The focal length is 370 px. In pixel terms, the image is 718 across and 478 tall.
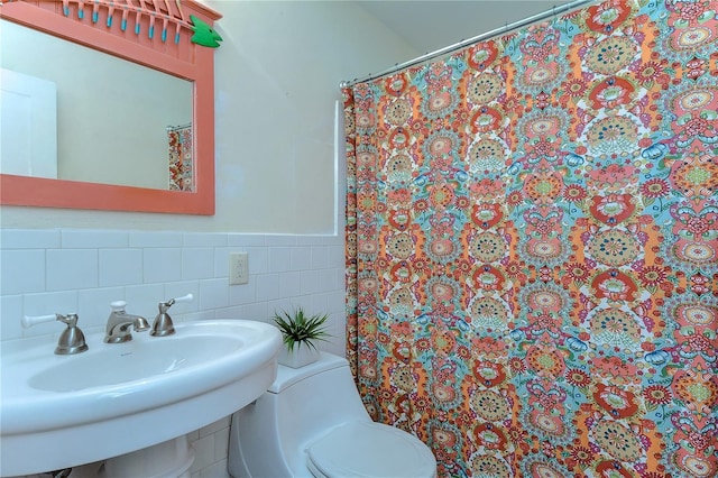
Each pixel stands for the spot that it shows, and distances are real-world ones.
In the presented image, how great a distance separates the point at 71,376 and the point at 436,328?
113cm

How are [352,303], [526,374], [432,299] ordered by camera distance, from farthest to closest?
1. [352,303]
2. [432,299]
3. [526,374]

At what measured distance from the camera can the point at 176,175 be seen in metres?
1.16

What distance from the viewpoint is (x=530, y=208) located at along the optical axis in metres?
1.19

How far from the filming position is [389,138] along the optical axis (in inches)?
62.2

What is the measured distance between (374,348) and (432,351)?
31 centimetres

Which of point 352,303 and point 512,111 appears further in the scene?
point 352,303

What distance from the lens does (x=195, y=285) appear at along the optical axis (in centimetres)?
119

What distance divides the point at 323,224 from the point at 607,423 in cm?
122

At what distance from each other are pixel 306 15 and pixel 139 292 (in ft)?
4.28

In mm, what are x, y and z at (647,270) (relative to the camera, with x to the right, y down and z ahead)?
(794, 88, 1009)

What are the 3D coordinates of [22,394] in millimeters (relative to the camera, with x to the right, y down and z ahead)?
(-534, 247, 583)

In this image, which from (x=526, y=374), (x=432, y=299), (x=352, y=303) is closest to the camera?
(x=526, y=374)

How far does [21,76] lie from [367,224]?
1198mm

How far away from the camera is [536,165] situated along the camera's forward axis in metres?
1.18

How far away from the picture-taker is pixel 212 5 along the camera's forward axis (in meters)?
1.27

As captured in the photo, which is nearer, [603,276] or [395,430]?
[603,276]

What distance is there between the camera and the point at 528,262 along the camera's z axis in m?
1.20

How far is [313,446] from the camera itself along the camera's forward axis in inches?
48.0

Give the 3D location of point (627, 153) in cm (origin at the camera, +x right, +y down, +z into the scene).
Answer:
(76, -24, 104)

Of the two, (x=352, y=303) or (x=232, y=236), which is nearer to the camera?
(x=232, y=236)

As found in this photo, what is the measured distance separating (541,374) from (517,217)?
518mm

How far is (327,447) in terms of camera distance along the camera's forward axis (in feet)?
3.97
